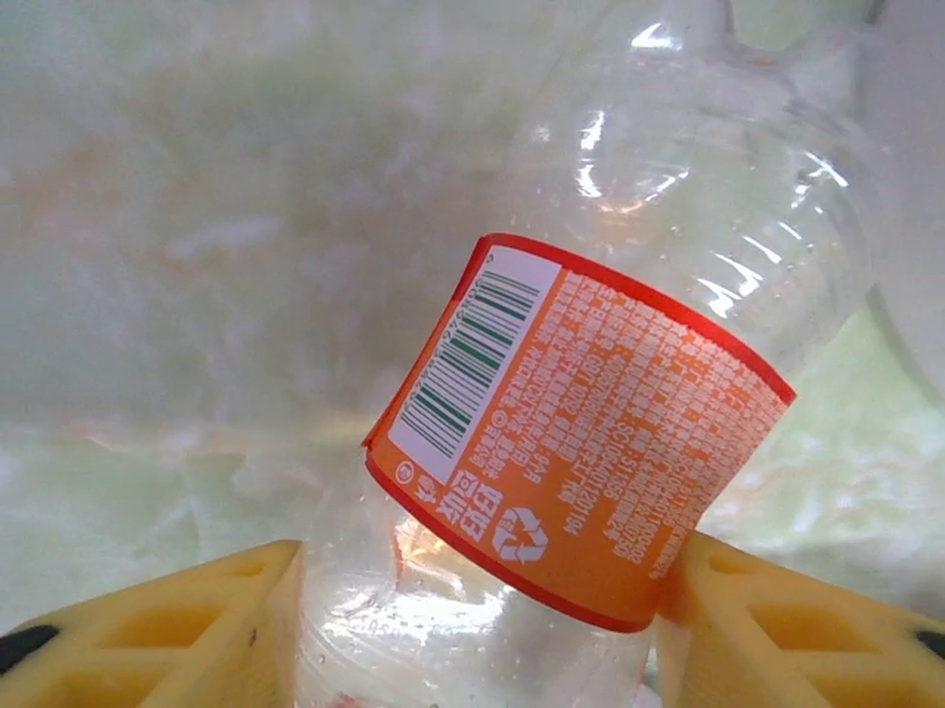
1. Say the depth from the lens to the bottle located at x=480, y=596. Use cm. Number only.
8.8
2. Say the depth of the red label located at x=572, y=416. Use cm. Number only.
7.9
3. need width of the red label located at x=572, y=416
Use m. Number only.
0.048
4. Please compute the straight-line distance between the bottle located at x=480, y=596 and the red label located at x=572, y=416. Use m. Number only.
0.032
